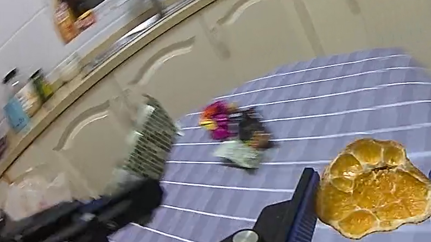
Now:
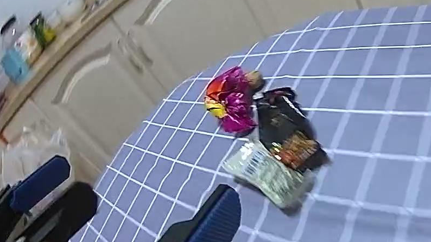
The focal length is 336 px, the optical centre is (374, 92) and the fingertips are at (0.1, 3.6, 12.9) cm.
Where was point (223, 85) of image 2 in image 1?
[215, 109]
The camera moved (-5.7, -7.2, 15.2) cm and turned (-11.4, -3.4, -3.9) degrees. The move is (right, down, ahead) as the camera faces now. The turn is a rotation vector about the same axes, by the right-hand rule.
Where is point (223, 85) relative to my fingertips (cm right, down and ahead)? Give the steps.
Match in image 1: (215, 109)
Lens distortion: noticeable, but triangulation still works here
With the camera's turn undone = (215, 109) rotated by (11.4, 3.4, 3.9) degrees = (238, 32)
Shift in y = 32 - 85 = -53 px
Pixels from centre = 32 - 92 = -60 px
Depth = (focal length × move down - pixels from centre × move ahead) / shift = (336 × (-7.2) - (-60) × 15.2) / (-53) = (-2419.2 - (-912)) / (-53) = -1507.2 / (-53) = 28.4 cm
Right of the camera ≈ -13.7 cm
Down from the camera ≈ -0.6 cm
Offset = (right, down, depth) - fingertips = (-13.7, -0.6, 28.4) - (0.1, 3.6, 12.9) = (-13.8, -4.2, 15.5) cm
Between the fingers? no
